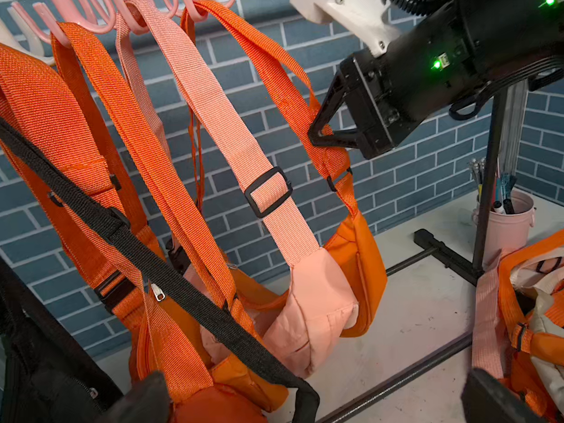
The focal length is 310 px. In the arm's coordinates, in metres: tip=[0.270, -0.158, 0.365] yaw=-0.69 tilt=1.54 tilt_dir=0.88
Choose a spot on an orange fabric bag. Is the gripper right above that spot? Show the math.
Orange fabric bag: at (360, 247)
Where the gripper would land: below the picture
Offset right in the picture ≈ 0.030 m
Offset up in the picture ≈ 0.175 m
Picture right, in the arm's axes = (cos(yaw), sin(yaw)) = (cos(-0.69), sin(-0.69)) = (0.771, -0.637)
Picture up, in the arm's axes = (-sin(yaw), cos(yaw)) = (0.637, 0.771)
Move = offset right × picture right + offset up × picture up = 0.030 × (0.771, -0.637) + 0.175 × (0.637, 0.771) = (0.135, 0.116) m
New position = tip + move = (0.270, -0.158) + (0.135, 0.116) = (0.405, -0.042) m
Length of the move = √(0.135² + 0.116²) = 0.178 m
Lined up (within 0.02 m)? 0.178 ≥ 0.02, so no
